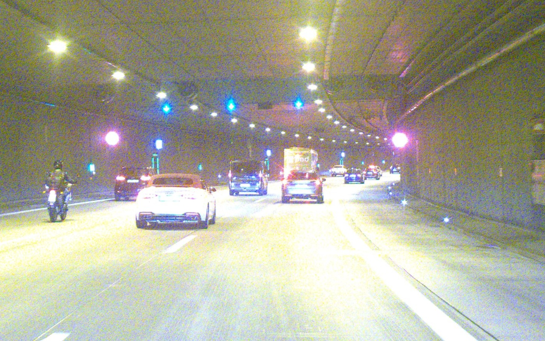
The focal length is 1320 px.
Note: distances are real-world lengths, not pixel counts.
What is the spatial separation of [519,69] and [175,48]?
1206cm

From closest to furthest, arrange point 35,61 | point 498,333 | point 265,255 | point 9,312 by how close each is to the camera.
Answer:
point 498,333 → point 9,312 → point 265,255 → point 35,61

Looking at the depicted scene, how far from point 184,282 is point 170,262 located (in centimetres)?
343

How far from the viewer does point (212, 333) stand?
1222 centimetres

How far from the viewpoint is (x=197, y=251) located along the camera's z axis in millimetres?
24195

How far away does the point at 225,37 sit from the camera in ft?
118

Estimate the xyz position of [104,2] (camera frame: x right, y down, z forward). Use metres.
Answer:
(-3.54, -3.50, 27.80)

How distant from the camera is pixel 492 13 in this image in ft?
105

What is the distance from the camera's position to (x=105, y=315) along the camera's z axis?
45.7 ft

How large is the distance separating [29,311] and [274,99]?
188ft

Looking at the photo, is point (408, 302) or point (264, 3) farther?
point (264, 3)

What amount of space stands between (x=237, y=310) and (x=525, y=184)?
17.1m

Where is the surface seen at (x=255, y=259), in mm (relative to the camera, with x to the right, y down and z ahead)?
(-288, 1483, 21994)

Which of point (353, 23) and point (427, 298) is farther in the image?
point (353, 23)

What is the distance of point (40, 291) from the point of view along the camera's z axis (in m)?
16.2

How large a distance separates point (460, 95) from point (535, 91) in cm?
1472

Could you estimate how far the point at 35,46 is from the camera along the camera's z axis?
1453 inches

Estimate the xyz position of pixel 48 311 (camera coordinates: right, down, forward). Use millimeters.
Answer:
(-2384, 1487, 14002)

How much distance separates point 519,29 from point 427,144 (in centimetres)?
3267

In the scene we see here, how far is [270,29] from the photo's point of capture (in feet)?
113

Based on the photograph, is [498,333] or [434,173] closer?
[498,333]

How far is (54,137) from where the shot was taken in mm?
56310

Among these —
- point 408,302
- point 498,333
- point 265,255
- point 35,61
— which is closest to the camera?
point 498,333
